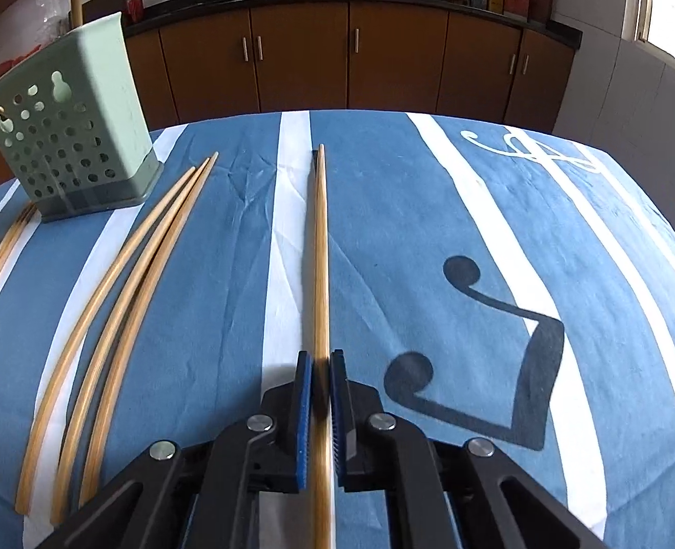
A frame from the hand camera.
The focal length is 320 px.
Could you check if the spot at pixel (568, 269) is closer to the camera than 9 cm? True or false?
False

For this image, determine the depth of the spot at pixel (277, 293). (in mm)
I'd say 153 mm.

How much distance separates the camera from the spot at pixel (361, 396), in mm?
93 mm, roughly.

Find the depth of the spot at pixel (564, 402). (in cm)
Somewhere near 11.7 cm.

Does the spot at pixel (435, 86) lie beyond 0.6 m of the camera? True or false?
True

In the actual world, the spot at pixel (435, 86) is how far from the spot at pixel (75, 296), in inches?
Roughly 58.0 in in a straight line.

